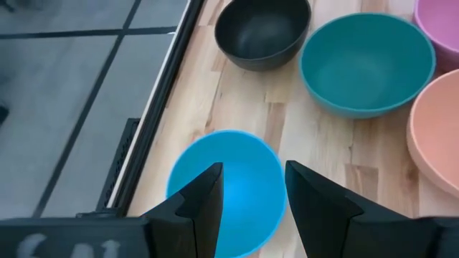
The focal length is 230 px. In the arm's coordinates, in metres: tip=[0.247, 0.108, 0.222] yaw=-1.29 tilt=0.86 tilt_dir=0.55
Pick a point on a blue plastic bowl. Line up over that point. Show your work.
Blue plastic bowl: at (254, 186)
Spot straight below the gripper: (290, 221)
Error right in the picture ≈ -0.044 m
Error up in the picture ≈ 0.046 m
Picture right, in the arm's axes = (cos(yaw), sin(yaw)) = (cos(-1.29), sin(-1.29)) = (0.277, -0.961)
Picture up, in the arm's axes = (-sin(yaw), cos(yaw)) = (0.961, 0.277)
Move = error right × picture right + error up × picture up = -0.044 × (0.277, -0.961) + 0.046 × (0.961, 0.277) = (0.032, 0.055) m
Goal = tip + move = (0.247, 0.108) + (0.032, 0.055) = (0.279, 0.163) m
Length of the move = √(0.032² + 0.055²) = 0.064 m
Lined up to begin with (within 0.02 m)? 0.064 ≥ 0.02, so no
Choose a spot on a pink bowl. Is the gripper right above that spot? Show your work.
Pink bowl: at (435, 11)
Spot straight below the gripper: (290, 221)
Error right in the picture ≈ 0.238 m
Error up in the picture ≈ 0.273 m
Picture right, in the arm's axes = (cos(yaw), sin(yaw)) = (cos(-1.29), sin(-1.29)) = (0.277, -0.961)
Picture up, in the arm's axes = (-sin(yaw), cos(yaw)) = (0.961, 0.277)
Move = error right × picture right + error up × picture up = 0.238 × (0.277, -0.961) + 0.273 × (0.961, 0.277) = (0.328, -0.153) m
Goal = tip + move = (0.247, 0.108) + (0.328, -0.153) = (0.575, -0.045) m
Length of the move = √(0.328² + (-0.153)²) = 0.362 m
Lined up (within 0.02 m)? 0.362 ≥ 0.02, so no
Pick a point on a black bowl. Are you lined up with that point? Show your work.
Black bowl: at (262, 26)
Spot straight below the gripper: (290, 221)
Error right in the picture ≈ -0.011 m
Error up in the picture ≈ 0.324 m
Picture right, in the arm's axes = (cos(yaw), sin(yaw)) = (cos(-1.29), sin(-1.29)) = (0.277, -0.961)
Picture up, in the arm's axes = (-sin(yaw), cos(yaw)) = (0.961, 0.277)
Move = error right × picture right + error up × picture up = -0.011 × (0.277, -0.961) + 0.324 × (0.961, 0.277) = (0.308, 0.100) m
Goal = tip + move = (0.247, 0.108) + (0.308, 0.100) = (0.555, 0.208) m
Length of the move = √(0.308² + 0.100²) = 0.324 m
Lined up (within 0.02 m)? 0.324 ≥ 0.02, so no
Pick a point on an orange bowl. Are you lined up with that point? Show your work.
Orange bowl: at (432, 132)
Spot straight below the gripper: (290, 221)
Error right in the picture ≈ 0.190 m
Error up in the picture ≈ 0.101 m
Picture right, in the arm's axes = (cos(yaw), sin(yaw)) = (cos(-1.29), sin(-1.29)) = (0.277, -0.961)
Picture up, in the arm's axes = (-sin(yaw), cos(yaw)) = (0.961, 0.277)
Move = error right × picture right + error up × picture up = 0.190 × (0.277, -0.961) + 0.101 × (0.961, 0.277) = (0.150, -0.155) m
Goal = tip + move = (0.247, 0.108) + (0.150, -0.155) = (0.397, -0.047) m
Length of the move = √(0.150² + (-0.155)²) = 0.216 m
Lined up (within 0.02 m)? 0.216 ≥ 0.02, so no
